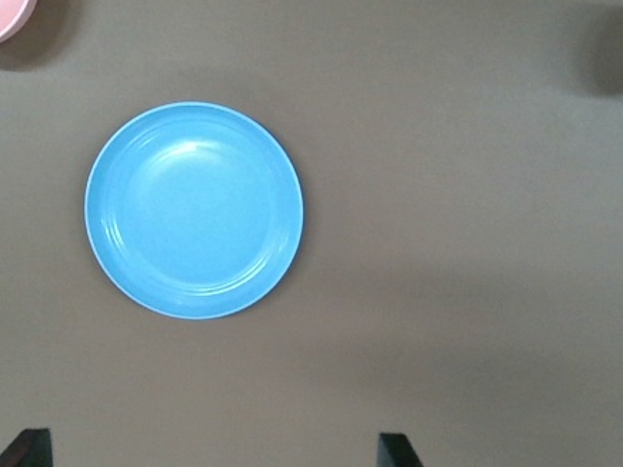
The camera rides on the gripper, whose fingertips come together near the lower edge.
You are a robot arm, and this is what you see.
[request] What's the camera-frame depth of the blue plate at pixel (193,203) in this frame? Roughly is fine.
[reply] 521 mm
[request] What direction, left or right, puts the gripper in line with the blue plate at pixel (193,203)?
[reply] left
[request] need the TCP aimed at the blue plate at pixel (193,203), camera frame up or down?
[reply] up
